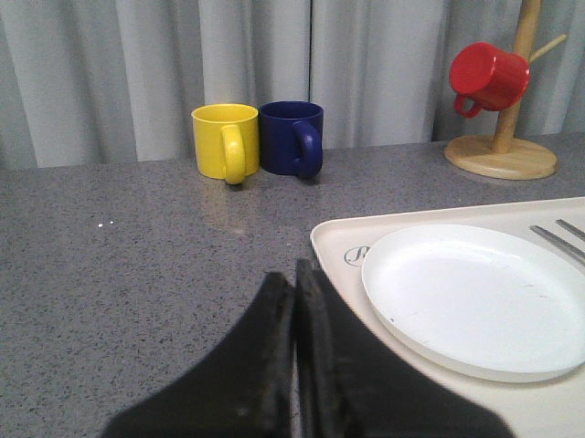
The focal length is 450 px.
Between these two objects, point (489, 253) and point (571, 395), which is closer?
point (571, 395)

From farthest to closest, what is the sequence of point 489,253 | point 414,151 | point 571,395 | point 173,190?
point 414,151
point 173,190
point 489,253
point 571,395

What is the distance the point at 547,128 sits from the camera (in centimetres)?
74.9

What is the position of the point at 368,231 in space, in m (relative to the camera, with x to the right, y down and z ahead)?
(0.080, 0.035, 0.477)

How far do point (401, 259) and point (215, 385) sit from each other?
1.248 ft

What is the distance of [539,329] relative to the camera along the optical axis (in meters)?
0.344

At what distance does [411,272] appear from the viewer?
41.2cm

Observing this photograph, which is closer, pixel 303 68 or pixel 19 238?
pixel 19 238

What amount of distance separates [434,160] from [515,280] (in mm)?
289

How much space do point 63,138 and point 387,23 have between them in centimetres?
48.3

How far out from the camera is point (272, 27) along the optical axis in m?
0.617

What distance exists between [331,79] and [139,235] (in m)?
0.350

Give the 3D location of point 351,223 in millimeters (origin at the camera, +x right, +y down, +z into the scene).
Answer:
(62, 26, 481)

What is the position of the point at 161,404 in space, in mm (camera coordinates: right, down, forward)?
(-17, 27, 59)

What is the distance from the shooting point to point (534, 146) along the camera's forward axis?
66.7cm

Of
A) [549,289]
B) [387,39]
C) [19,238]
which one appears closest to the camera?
[549,289]

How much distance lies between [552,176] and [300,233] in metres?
0.362

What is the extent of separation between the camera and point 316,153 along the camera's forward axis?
1.809 ft

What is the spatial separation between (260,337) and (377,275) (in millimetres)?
333

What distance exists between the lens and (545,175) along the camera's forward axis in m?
0.597

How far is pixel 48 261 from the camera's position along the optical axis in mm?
437

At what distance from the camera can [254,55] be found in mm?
652
